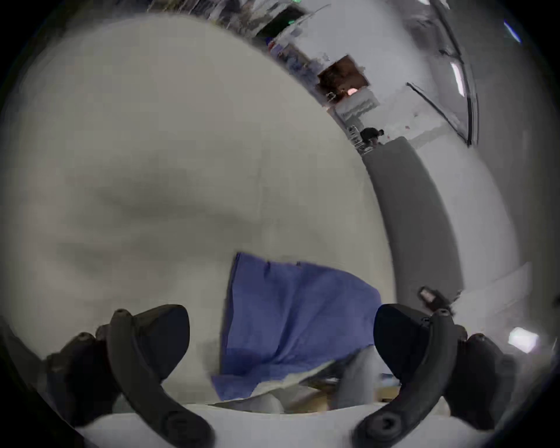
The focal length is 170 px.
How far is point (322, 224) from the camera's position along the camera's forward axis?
0.358 metres

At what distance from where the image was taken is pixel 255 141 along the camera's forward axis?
0.932 ft

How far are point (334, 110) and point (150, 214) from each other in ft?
24.751

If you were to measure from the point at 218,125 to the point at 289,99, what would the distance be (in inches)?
18.82

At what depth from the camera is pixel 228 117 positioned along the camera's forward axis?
25.3 centimetres

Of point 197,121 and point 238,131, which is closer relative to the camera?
point 197,121

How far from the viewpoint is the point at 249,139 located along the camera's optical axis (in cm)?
27.2

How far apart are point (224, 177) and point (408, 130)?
885.5cm

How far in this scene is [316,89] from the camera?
4.895 meters

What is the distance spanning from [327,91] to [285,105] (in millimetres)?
7637

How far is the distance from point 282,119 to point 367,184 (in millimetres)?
903

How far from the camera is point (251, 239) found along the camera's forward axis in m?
0.210

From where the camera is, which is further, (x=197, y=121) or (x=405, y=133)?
(x=405, y=133)

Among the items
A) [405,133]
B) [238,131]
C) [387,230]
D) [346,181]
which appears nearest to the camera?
[238,131]

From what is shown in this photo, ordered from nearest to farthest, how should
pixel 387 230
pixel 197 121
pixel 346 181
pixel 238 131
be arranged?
pixel 197 121
pixel 238 131
pixel 346 181
pixel 387 230

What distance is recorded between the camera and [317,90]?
5.063 m

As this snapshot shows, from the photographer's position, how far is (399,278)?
2.847ft

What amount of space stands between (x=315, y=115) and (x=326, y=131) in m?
0.115

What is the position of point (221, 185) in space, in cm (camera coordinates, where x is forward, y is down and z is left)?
(20.1, -5.0, 7.5)

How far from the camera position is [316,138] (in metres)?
0.554

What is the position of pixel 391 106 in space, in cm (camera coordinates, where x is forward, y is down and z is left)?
(500.1, -526.5, -494.9)

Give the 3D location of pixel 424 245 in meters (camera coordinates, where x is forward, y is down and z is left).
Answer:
(0.806, 0.135, -0.936)

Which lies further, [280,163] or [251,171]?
[280,163]
